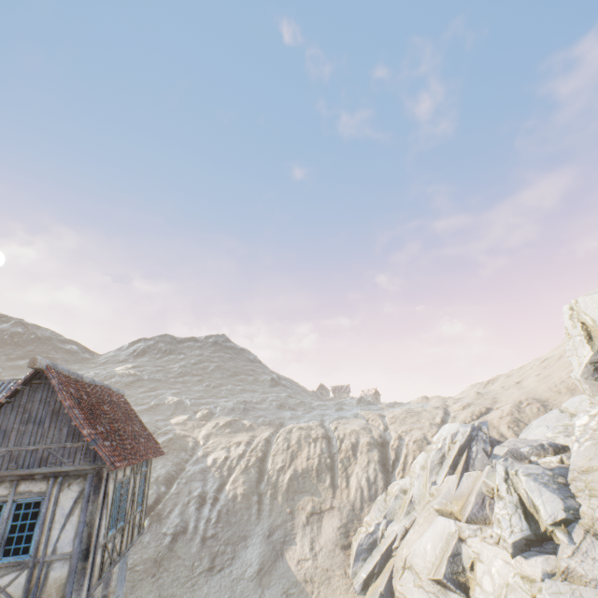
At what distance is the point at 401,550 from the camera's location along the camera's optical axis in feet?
75.6

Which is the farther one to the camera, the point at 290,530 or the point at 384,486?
the point at 384,486

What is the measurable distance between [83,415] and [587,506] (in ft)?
83.0

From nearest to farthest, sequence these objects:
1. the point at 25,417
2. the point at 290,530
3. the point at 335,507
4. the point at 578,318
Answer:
the point at 25,417, the point at 578,318, the point at 290,530, the point at 335,507

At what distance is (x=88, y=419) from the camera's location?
9.27 metres

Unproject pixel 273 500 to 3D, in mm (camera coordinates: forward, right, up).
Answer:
(33125, -2847, -22308)

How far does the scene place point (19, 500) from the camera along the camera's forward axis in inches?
315

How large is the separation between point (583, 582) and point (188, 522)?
99.1ft

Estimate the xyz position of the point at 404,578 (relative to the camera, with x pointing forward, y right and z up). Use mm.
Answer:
(21125, 7427, -19772)

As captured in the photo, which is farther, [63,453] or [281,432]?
[281,432]

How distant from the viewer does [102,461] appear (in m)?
8.57

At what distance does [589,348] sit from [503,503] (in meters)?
12.5

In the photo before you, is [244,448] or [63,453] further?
[244,448]

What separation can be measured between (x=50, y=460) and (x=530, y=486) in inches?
996

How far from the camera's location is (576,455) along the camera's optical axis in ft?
65.5

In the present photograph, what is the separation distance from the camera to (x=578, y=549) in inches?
611

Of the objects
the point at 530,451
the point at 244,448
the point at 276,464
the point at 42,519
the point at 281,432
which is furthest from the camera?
the point at 281,432

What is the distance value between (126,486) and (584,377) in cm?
2886

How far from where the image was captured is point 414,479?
3027 centimetres

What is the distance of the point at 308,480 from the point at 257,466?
7.35 metres

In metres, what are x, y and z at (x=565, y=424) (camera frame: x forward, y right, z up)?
(26.41, 23.56, -11.10)

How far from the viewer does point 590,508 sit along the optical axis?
54.1 feet

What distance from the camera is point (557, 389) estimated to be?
42812 mm
